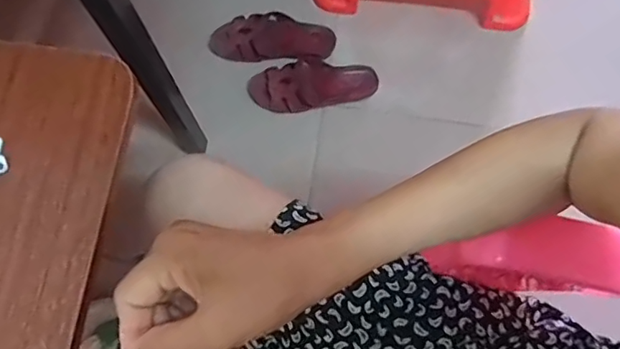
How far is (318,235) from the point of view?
1.049 feet

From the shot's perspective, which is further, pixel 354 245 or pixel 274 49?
pixel 274 49

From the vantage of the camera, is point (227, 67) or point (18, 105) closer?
point (18, 105)

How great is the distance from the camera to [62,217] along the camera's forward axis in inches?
14.95

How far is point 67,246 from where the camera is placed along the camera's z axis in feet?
1.231

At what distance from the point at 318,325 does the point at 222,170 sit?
0.163 metres

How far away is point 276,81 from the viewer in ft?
3.070

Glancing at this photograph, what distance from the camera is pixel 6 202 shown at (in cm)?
37.9

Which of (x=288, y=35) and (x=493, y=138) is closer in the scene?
(x=493, y=138)

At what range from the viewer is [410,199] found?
0.344 metres

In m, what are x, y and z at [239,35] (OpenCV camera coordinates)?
(-0.126, -0.247, 0.968)

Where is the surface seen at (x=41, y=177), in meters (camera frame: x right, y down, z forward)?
(-0.190, 0.002, 0.385)

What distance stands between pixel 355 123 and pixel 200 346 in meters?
0.757

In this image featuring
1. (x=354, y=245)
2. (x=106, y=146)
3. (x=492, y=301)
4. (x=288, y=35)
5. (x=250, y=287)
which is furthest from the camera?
(x=288, y=35)

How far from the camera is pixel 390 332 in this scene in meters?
0.443

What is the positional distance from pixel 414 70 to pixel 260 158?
0.362m

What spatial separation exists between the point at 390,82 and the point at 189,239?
0.889 m

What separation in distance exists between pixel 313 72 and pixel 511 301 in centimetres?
56.9

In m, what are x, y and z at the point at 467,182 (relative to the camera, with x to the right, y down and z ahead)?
(0.102, 0.005, 0.351)

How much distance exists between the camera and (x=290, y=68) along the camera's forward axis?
36.73 inches

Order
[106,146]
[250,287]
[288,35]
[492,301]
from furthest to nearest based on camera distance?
[288,35] > [492,301] > [106,146] > [250,287]

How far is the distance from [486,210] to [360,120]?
0.659m

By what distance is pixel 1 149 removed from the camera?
0.388m
